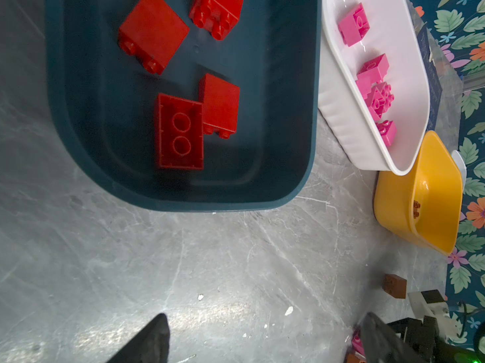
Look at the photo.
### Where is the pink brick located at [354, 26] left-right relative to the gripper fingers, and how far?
107mm to the right.

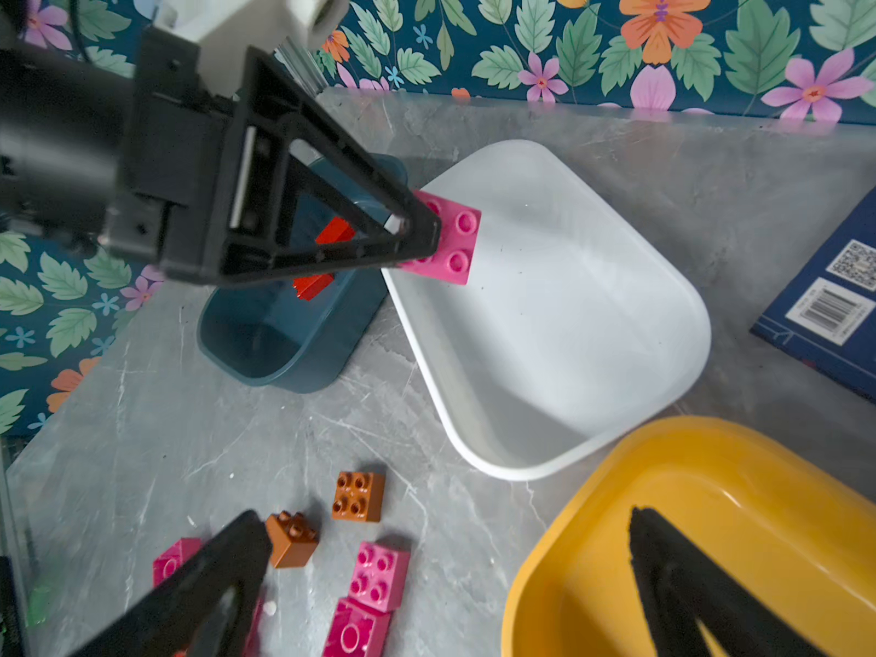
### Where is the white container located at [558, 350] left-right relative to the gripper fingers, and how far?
91mm to the right.

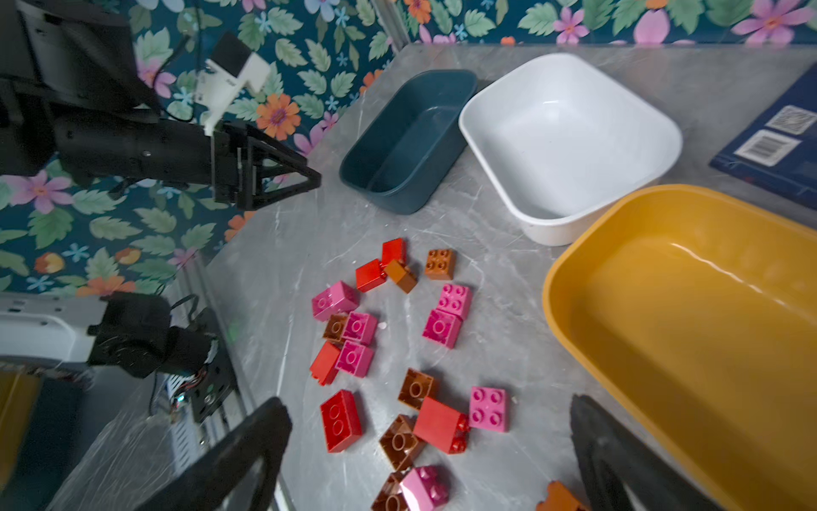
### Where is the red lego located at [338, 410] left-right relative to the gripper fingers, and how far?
95mm to the left.

